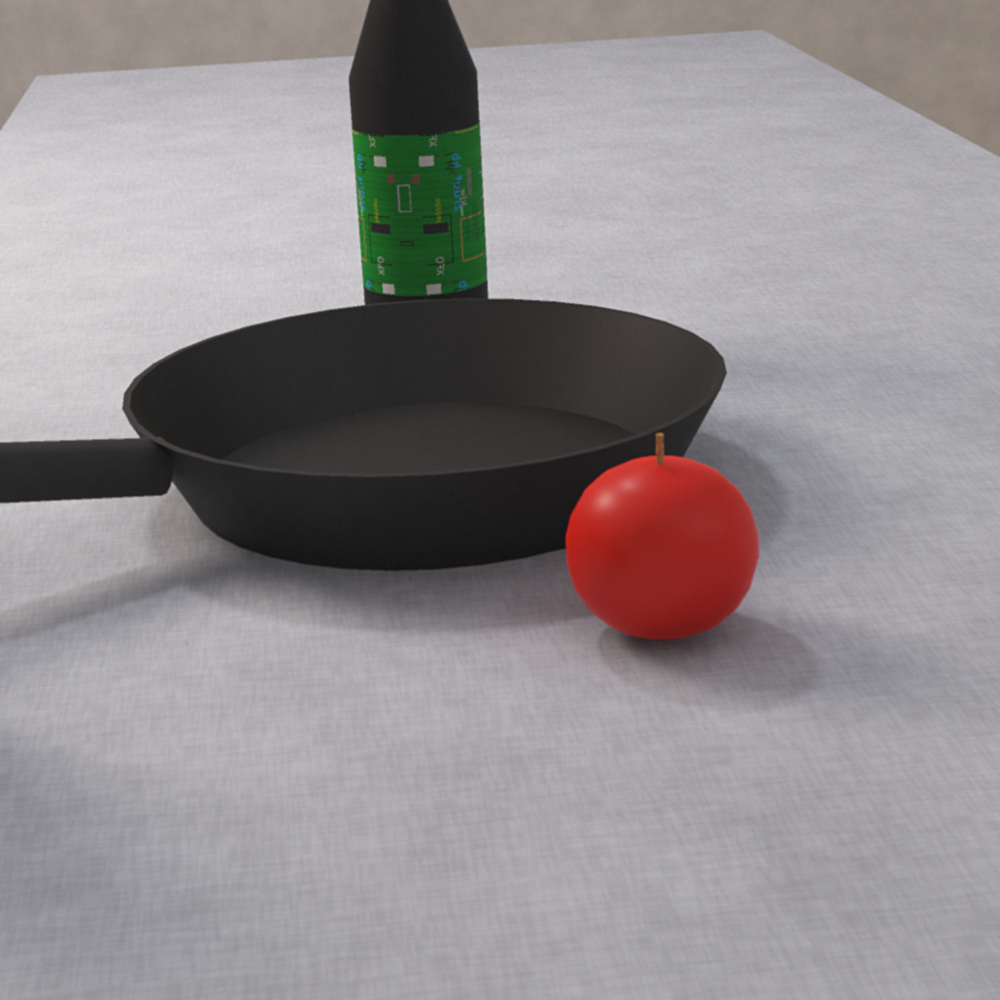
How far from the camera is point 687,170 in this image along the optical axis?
4.629ft

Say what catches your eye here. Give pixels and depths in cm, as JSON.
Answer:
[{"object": "pan", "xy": [393, 420], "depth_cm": 90.6}]

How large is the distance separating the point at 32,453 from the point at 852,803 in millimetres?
325

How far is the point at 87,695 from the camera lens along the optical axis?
66.4 centimetres

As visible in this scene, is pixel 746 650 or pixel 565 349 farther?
pixel 565 349

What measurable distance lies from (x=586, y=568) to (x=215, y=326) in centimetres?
46.9

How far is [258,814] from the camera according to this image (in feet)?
1.92

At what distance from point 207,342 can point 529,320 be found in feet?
0.47

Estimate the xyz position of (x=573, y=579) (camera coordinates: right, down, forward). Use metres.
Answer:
(0.024, 0.026, 0.677)

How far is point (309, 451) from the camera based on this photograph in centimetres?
87.1

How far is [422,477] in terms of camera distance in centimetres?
71.3

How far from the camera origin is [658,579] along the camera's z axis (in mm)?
652

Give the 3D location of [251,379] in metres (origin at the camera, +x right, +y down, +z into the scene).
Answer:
(-0.108, -0.052, 0.898)

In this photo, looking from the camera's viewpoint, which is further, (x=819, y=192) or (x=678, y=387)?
(x=819, y=192)

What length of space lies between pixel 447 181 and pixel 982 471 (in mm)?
285

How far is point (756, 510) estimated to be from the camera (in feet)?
2.60

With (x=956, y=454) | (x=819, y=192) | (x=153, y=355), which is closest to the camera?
(x=956, y=454)

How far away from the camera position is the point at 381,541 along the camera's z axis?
2.426ft
